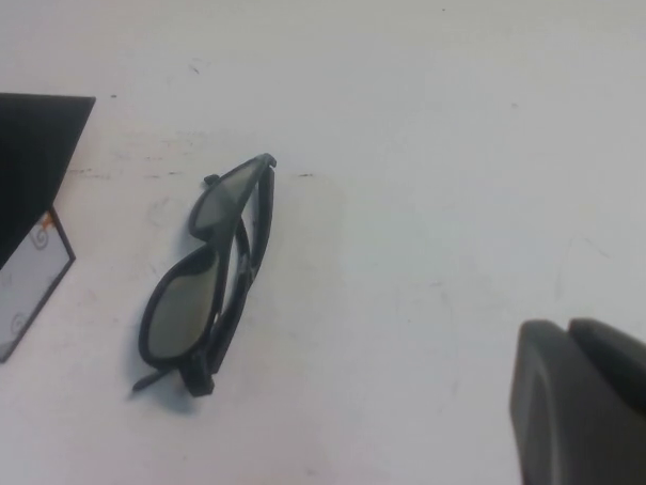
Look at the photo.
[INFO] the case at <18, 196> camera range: 0.306m
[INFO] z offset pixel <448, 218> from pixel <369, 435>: 0.092m
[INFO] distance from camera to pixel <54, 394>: 0.274m
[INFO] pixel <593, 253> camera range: 0.325m
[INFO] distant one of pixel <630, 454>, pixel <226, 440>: pixel <226, 440>
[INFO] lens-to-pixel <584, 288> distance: 0.308m
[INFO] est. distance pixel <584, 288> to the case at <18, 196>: 0.272m
